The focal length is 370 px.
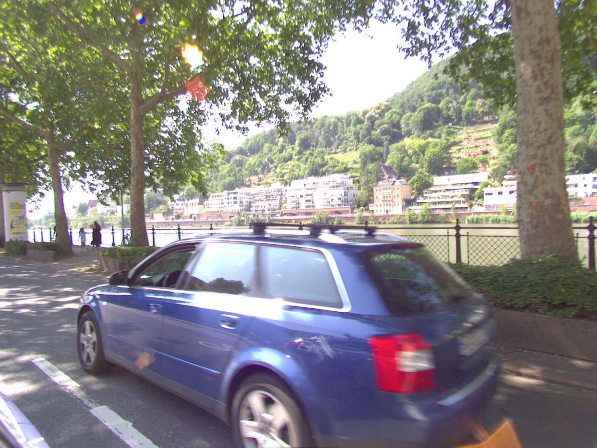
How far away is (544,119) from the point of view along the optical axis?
15.3ft

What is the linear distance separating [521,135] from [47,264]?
56.0ft

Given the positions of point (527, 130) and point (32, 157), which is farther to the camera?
point (32, 157)

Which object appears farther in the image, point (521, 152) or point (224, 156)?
point (224, 156)

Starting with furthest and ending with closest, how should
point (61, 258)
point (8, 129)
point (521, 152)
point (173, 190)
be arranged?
1. point (8, 129)
2. point (173, 190)
3. point (61, 258)
4. point (521, 152)

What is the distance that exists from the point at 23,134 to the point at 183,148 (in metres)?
18.3

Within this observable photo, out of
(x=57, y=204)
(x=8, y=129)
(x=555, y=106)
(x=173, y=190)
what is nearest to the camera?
(x=555, y=106)

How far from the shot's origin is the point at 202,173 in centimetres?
2573

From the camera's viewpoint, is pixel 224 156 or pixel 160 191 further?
pixel 224 156

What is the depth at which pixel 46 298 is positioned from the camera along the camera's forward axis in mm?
7834

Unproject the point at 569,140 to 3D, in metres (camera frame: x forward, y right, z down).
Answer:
(4.60, 3.36, -1.00)

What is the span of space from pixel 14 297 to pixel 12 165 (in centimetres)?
2309

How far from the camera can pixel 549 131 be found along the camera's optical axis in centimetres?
466

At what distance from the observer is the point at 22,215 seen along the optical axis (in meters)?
24.3

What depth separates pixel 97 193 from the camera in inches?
1115

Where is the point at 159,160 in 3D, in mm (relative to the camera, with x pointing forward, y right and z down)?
(21214, -7919, -3496)

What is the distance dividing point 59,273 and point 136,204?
10.7 feet

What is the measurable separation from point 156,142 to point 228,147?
173 inches

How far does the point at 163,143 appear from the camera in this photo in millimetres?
19200

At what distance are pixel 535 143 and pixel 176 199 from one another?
768 inches

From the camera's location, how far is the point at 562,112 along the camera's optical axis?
4.64m

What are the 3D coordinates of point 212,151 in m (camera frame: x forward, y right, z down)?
(23.88, -5.48, -4.52)

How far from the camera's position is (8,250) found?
21884 mm
